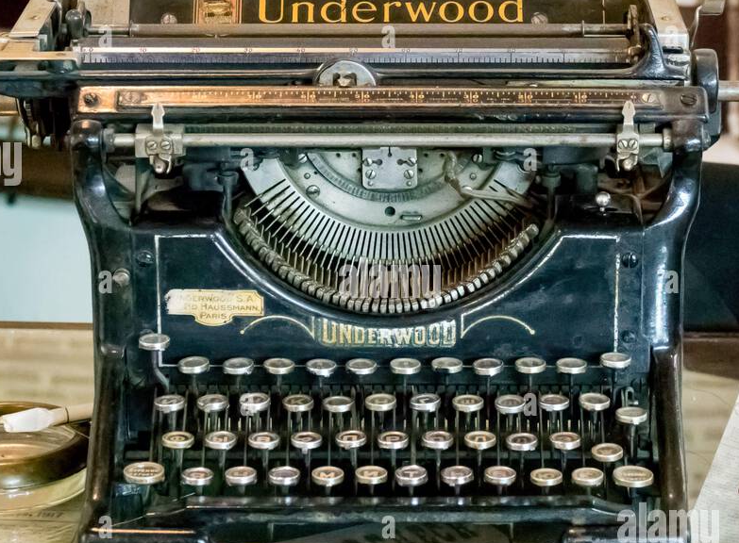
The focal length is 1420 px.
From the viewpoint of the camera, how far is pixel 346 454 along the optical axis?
2276mm

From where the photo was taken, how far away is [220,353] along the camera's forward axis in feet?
7.65

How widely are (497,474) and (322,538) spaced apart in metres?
0.32

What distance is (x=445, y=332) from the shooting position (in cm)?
231

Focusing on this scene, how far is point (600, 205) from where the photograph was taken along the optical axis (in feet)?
7.67

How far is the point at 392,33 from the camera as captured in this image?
2.42m

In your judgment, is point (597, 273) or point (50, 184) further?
point (50, 184)

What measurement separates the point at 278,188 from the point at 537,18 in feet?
1.78

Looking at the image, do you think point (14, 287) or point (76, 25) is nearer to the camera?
point (76, 25)

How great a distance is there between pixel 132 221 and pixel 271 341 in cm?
30

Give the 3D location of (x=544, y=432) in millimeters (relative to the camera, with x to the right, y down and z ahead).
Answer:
(286, 263, 2306)

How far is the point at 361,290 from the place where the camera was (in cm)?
237

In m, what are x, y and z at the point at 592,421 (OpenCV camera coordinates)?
(0.36, 0.25, 2.30)

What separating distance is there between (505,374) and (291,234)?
44cm

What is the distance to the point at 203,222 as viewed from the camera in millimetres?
2298

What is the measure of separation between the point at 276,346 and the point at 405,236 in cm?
30

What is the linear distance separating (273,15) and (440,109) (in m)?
0.46

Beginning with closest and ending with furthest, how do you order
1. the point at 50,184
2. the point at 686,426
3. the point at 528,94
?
the point at 528,94 → the point at 686,426 → the point at 50,184

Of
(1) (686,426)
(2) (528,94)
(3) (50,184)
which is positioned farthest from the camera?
(3) (50,184)

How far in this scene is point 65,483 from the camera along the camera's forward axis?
7.92 ft

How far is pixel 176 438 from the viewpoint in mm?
2184

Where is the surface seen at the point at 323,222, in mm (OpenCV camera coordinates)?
(-78, -82, 2415)
